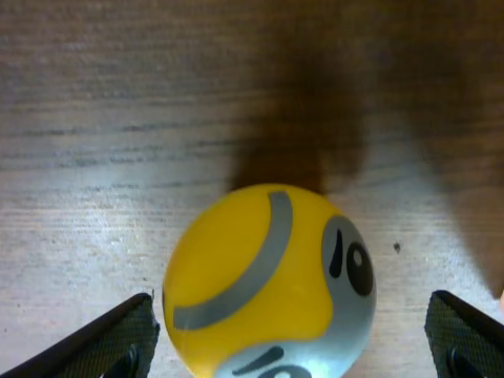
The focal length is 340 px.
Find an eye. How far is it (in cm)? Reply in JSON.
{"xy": [358, 263], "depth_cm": 8.3}
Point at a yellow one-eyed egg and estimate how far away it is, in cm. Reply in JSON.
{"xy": [269, 281], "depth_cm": 7.2}
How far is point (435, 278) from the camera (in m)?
0.136
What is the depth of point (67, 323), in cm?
15.8
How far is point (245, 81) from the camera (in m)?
0.097
